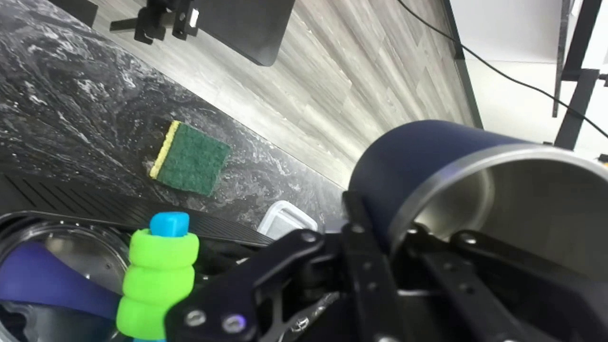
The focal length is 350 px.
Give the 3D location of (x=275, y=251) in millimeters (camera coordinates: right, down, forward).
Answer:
(-9, 25, 112)

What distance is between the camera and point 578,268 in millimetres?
158

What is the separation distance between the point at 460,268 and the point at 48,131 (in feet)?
1.138

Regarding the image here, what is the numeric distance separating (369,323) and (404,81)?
2.980 metres

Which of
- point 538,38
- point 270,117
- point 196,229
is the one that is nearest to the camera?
point 196,229

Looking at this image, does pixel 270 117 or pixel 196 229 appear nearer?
pixel 196 229

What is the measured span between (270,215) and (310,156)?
5.304ft

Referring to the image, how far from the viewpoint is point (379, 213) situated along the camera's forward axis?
137 mm

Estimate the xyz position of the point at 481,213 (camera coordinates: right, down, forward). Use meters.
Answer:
(0.104, 0.024, 0.204)

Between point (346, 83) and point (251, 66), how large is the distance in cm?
81.5

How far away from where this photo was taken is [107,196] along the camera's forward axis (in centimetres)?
30.3

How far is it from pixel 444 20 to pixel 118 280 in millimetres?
3535

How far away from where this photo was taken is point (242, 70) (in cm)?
159.5

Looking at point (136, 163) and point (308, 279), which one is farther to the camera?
point (136, 163)

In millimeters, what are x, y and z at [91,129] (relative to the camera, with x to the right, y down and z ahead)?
(-203, -41, 335)

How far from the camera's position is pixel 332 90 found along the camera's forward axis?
215.5cm

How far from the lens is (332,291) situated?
0.128 meters

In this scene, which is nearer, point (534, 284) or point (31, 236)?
point (534, 284)

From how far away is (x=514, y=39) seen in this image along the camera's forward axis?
9.849ft

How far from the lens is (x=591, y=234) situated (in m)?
0.151

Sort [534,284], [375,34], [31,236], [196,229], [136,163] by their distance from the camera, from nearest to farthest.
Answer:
[534,284] < [31,236] < [196,229] < [136,163] < [375,34]

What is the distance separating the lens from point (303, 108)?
6.548 feet

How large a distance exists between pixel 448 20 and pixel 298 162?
3.141 metres
